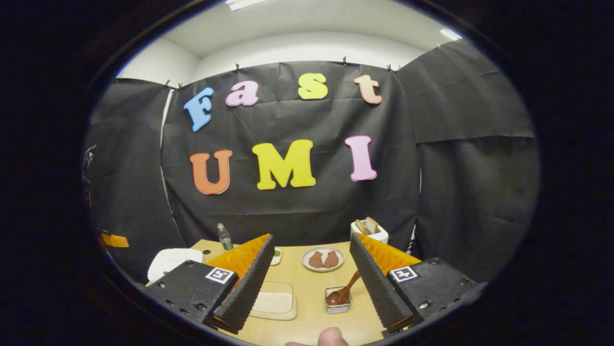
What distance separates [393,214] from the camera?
36.18 inches

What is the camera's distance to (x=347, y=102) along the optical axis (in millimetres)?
912

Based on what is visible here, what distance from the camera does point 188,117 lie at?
2.573ft

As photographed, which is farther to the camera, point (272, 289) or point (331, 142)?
point (331, 142)

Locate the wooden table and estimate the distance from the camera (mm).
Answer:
[312,283], 465 mm

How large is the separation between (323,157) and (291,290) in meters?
0.79

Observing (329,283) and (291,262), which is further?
(291,262)

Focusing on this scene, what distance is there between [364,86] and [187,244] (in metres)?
1.92

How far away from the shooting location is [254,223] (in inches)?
35.04

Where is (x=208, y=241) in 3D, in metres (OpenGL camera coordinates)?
(-0.646, -0.475, -0.754)

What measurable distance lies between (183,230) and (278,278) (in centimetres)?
85.9

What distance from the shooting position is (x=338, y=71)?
0.91m

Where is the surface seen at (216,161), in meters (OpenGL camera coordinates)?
(-0.598, 0.114, -0.863)

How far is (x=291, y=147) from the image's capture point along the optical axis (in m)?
0.90

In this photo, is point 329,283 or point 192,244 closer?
point 329,283

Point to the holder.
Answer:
(338, 302)

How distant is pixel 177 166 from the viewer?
2.557 ft

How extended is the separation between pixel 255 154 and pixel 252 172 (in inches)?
5.05

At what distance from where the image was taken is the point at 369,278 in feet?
0.26
